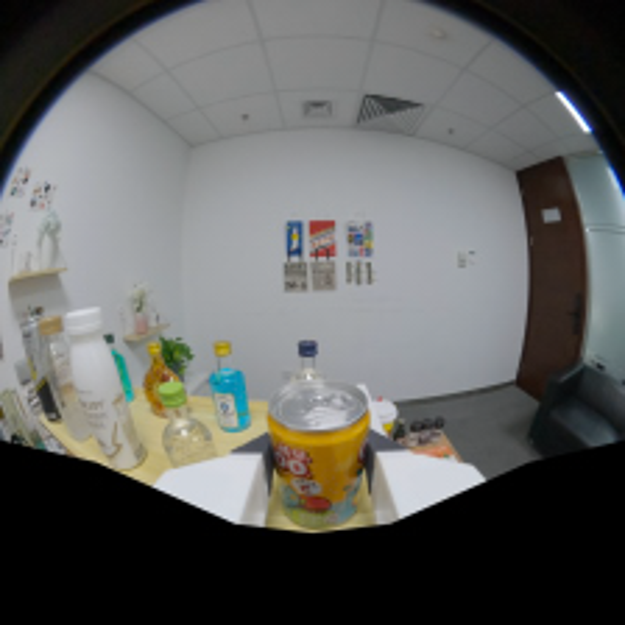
| camera depth of the yellow-orange drink can near 319,458 (millimetres) | 101 |
| farther item, the point at 124,227 vs the yellow cap near 221,347 | point at 124,227 |
| camera-to-point at 333,205 distance (millimetres) | 1801 |
| the blue cap near 308,347 depth from viewpoint (millimetres) | 225 |
